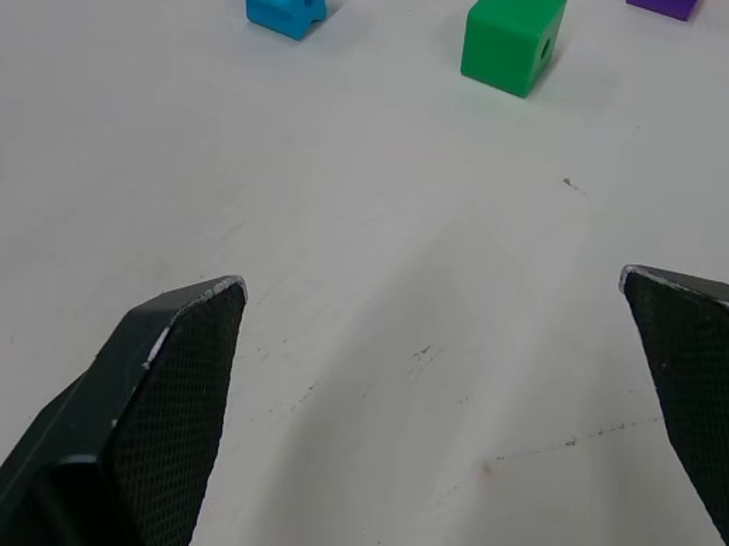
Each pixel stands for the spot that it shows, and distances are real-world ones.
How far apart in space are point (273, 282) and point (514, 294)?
7.0cm

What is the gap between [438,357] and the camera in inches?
5.90

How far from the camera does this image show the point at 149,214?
7.08 inches

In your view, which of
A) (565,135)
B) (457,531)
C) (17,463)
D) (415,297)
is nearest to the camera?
(17,463)

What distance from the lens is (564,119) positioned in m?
0.21

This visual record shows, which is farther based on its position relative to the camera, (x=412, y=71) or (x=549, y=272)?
(x=412, y=71)

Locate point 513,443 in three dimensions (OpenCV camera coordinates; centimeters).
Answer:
(3.6, 4.2, 13.6)

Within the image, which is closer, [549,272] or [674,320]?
[674,320]

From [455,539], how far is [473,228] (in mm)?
90

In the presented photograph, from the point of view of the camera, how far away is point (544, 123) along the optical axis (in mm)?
204

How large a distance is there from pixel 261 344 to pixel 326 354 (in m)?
0.02

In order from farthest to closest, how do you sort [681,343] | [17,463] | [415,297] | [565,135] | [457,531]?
1. [565,135]
2. [415,297]
3. [457,531]
4. [681,343]
5. [17,463]

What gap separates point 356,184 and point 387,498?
9.9cm

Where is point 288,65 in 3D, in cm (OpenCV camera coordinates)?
(-3.1, -8.4, 22.1)

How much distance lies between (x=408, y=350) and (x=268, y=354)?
0.124 feet

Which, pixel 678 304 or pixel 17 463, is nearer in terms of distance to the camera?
pixel 17 463

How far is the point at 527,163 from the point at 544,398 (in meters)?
0.09

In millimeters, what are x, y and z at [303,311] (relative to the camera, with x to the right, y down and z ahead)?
(-17, 11, 158)

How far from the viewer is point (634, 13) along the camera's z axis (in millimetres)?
248

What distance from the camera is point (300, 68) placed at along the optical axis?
22.1cm

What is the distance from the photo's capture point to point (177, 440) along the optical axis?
0.07m

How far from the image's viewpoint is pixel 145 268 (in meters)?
0.17

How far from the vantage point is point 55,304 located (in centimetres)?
16.2
